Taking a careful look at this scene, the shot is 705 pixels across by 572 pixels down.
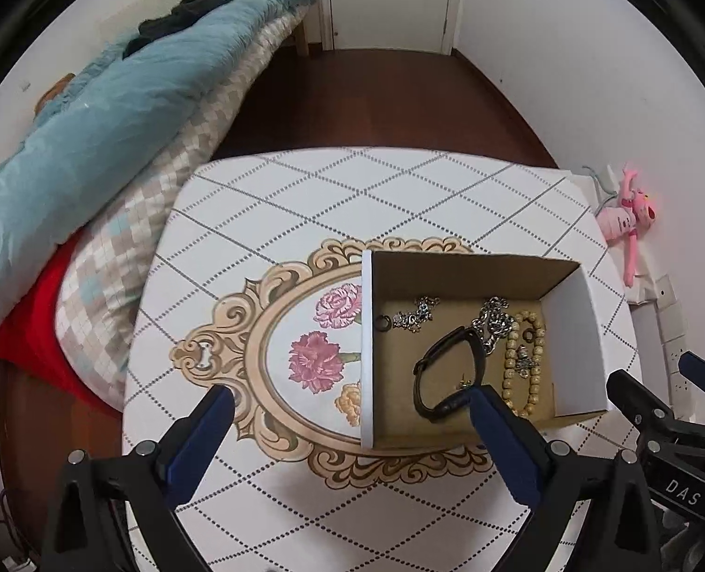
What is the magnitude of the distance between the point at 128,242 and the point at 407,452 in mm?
370

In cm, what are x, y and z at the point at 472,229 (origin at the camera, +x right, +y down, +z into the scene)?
(12.1, -5.8, 27.0)

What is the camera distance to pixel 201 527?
0.494 feet

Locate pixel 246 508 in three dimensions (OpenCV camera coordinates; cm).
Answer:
(-8.4, 17.2, 16.3)

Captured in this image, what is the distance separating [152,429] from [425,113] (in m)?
1.37

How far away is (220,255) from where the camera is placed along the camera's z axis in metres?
0.26

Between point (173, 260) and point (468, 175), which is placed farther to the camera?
point (468, 175)

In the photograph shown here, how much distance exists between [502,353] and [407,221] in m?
0.15

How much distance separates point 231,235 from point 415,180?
8.08 inches

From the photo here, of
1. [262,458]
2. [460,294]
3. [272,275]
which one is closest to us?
[262,458]

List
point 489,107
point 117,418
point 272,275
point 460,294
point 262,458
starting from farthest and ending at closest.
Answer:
point 489,107, point 117,418, point 272,275, point 460,294, point 262,458

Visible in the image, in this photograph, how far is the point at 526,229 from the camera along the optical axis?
27.2 centimetres

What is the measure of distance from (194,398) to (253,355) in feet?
0.22

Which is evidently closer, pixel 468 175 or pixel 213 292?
pixel 213 292

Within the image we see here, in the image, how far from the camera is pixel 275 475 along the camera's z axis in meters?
0.18

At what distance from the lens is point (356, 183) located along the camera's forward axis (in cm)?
29.8

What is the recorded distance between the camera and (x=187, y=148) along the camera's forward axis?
0.36m

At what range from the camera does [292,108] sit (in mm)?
1115

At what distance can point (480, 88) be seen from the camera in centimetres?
126.8

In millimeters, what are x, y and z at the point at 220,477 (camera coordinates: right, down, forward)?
(-106, 151, 174)

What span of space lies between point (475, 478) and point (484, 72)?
74.55 inches

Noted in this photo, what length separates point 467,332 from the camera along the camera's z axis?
0.684ft

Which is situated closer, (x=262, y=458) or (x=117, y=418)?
(x=262, y=458)
